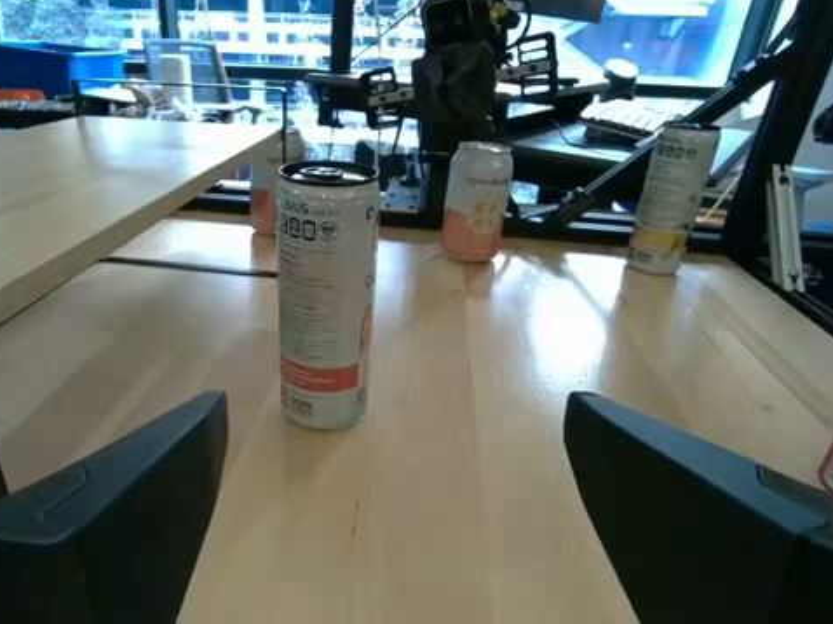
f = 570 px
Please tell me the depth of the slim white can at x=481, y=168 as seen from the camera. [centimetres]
57.8 cm
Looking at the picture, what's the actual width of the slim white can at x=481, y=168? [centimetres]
6.2 cm
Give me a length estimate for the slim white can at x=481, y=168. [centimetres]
12.1 cm
